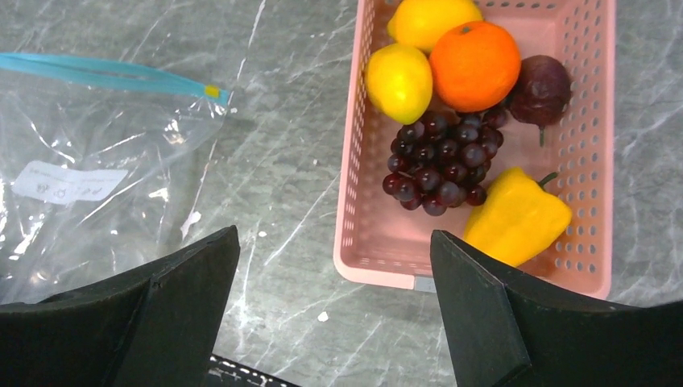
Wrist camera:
To centre the orange ball in view, should the wrist camera pan right or left? Right.
Which of right or left would make the claim 'the orange ball isn't on the gripper's ___' the truth, judging by the camera view? Left.
After mirroring the image top-to-bottom, on which side of the gripper, right or left, would the round fruit located at (397, 70) sit? Right.
If this photo were mirrored by mistake, on which side of the round fruit located at (397, 70) would the pepper located at (520, 221) appear, left or right? Left.
